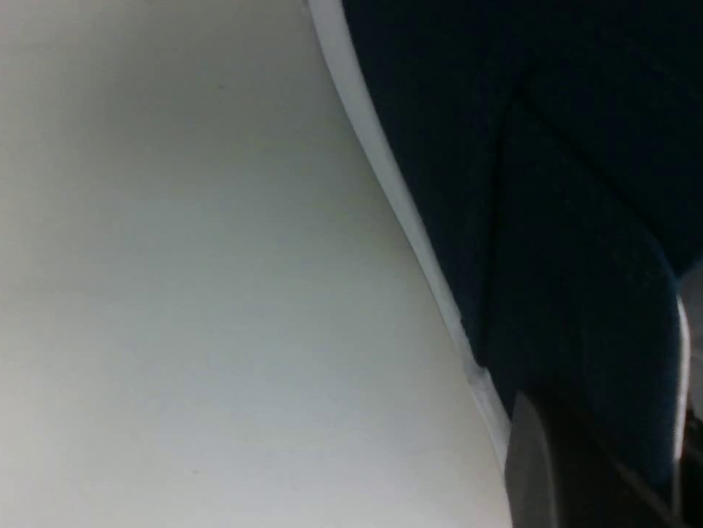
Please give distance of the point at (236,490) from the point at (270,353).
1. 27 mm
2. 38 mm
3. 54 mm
2
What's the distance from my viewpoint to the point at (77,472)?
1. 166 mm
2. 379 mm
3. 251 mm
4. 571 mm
1
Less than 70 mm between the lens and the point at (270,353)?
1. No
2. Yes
1
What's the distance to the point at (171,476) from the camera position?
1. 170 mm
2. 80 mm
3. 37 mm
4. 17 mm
1
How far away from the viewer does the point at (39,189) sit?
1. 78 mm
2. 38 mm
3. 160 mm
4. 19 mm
3
